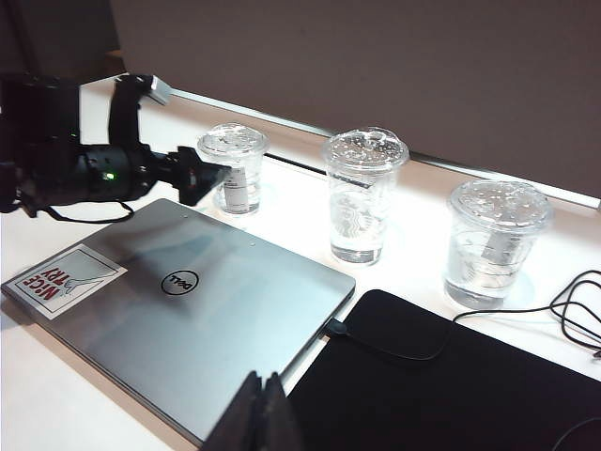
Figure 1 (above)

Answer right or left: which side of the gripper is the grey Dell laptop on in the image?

left

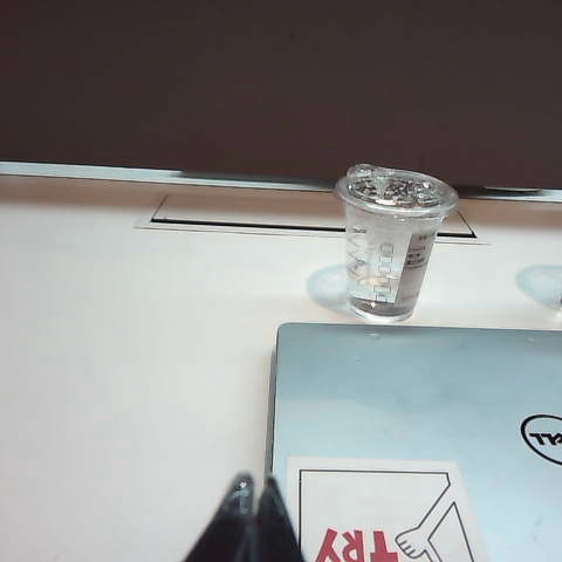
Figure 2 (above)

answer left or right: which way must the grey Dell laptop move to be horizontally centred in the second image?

left

